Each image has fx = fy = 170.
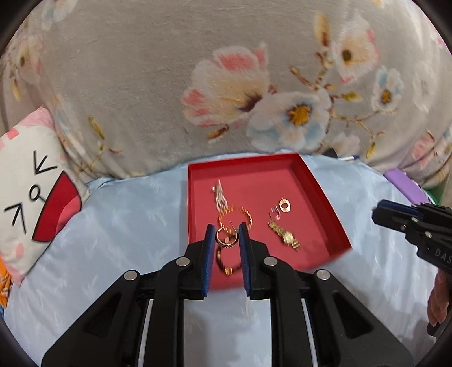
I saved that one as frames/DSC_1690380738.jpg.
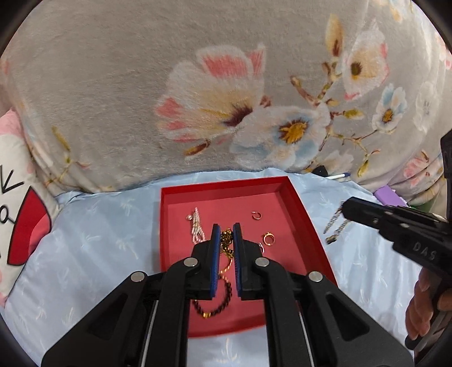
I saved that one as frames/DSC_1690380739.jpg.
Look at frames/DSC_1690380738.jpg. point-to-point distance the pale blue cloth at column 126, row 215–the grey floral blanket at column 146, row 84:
263 millimeters
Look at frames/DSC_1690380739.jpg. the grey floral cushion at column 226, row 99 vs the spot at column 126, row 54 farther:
the grey floral cushion at column 226, row 99
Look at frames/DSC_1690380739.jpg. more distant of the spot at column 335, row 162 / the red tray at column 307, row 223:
the spot at column 335, row 162
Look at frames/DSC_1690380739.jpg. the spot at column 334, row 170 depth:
448 millimeters
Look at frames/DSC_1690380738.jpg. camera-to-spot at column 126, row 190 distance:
366 millimeters
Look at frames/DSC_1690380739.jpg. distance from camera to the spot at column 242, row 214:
322 millimeters
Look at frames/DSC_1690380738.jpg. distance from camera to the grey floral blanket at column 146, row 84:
270 millimeters
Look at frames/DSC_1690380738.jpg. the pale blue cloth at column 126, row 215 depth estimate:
312 millimeters
